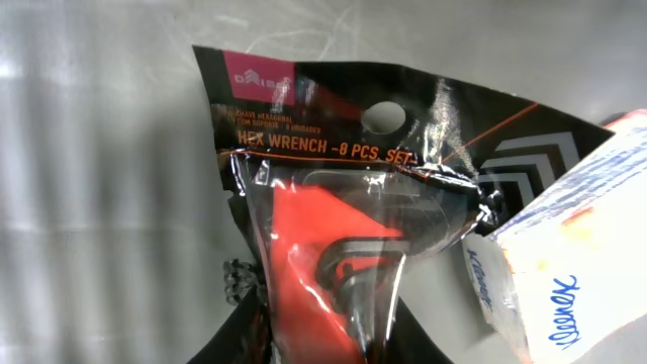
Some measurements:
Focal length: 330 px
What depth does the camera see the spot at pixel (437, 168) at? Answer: 9.7 cm
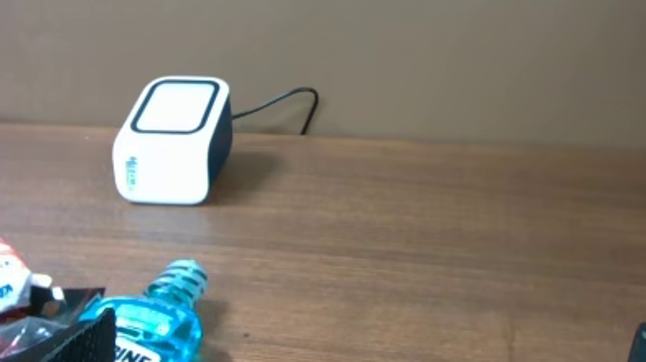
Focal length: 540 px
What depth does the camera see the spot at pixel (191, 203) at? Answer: 50.5 cm
